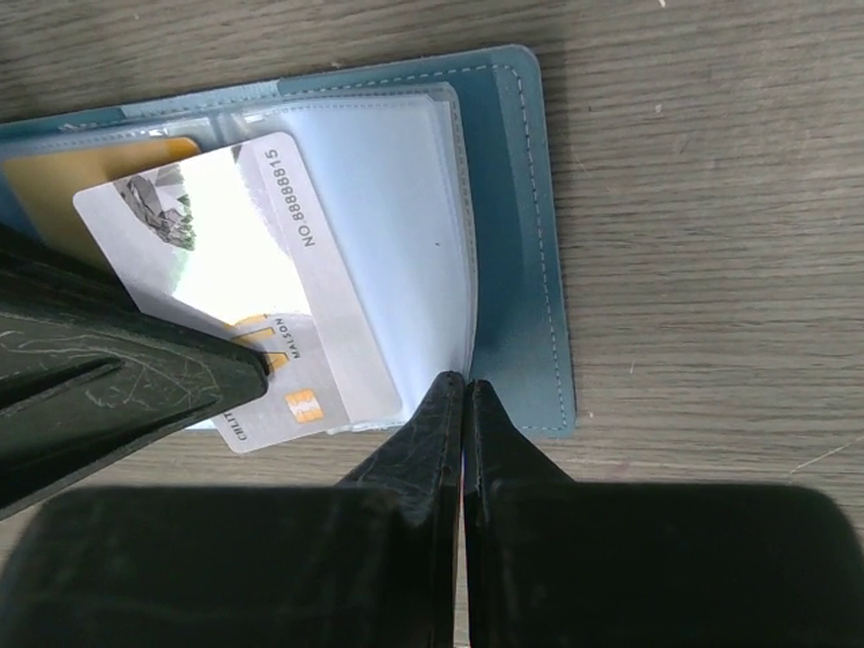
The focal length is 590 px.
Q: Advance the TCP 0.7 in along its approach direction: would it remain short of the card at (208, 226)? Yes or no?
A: yes
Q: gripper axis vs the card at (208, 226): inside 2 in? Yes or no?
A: no
